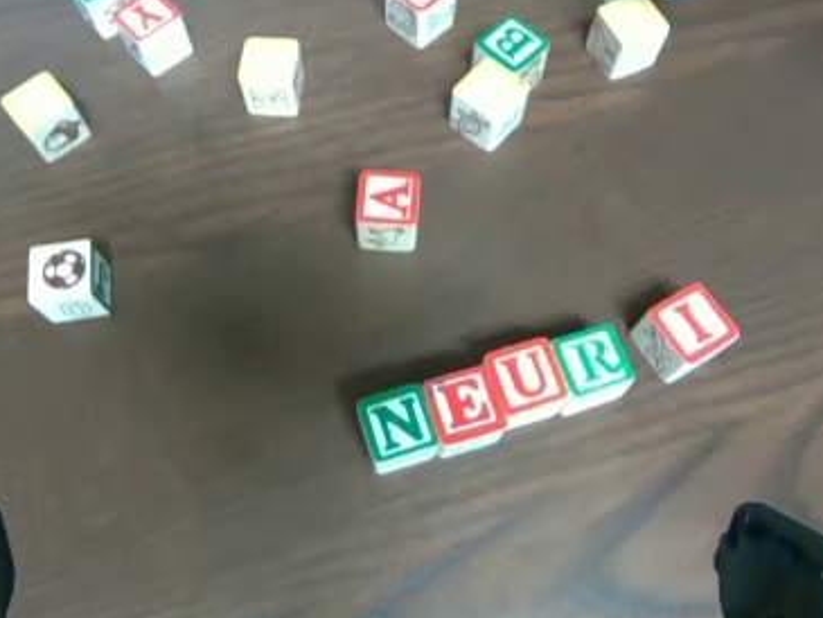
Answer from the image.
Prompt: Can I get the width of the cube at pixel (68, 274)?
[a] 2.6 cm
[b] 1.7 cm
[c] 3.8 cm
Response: c

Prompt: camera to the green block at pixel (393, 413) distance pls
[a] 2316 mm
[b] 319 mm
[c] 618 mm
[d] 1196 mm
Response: b

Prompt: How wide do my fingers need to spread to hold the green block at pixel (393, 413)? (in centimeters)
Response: 2.8 cm.

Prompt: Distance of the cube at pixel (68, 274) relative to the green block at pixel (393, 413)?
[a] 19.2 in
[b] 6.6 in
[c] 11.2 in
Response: b

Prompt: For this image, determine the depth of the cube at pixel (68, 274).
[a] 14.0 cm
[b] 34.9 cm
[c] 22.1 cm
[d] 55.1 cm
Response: b

